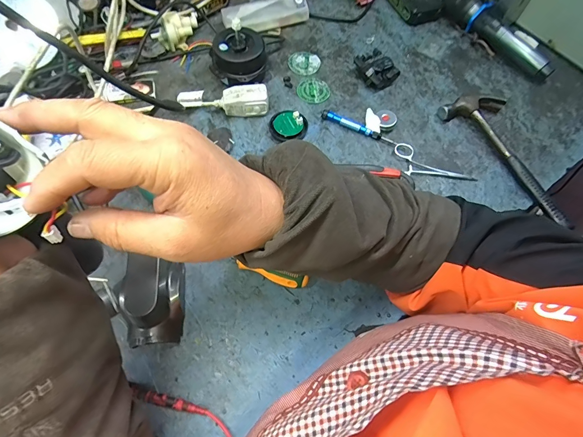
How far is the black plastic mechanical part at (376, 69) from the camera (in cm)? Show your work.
Endpoints: (358, 55), (387, 87)
True span ≈ 7.2 cm
Span in pixels = √((387 - 358)² + (87 - 55)²) = 43 px
Focal length ≈ 330 px
Distance = focal length × true span / span in pixels = 330 × 7.2 / 43 = 55.3 cm
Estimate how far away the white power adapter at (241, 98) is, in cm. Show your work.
Endpoints: (219, 103), (268, 99)
True span ≈ 7.5 cm
Span in pixels = √((268 - 219)² + (103 - 99)²) = 49 px
Distance = focal length × true span / span in pixels = 330 × 7.5 / 49 = 50.5 cm
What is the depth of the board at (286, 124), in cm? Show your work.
Endpoints: (271, 123), (304, 123)
True span ≈ 4.9 cm
Span in pixels = 304 - 271 = 33 px
Distance = focal length × true span / span in pixels = 330 × 4.9 / 33 = 49.0 cm
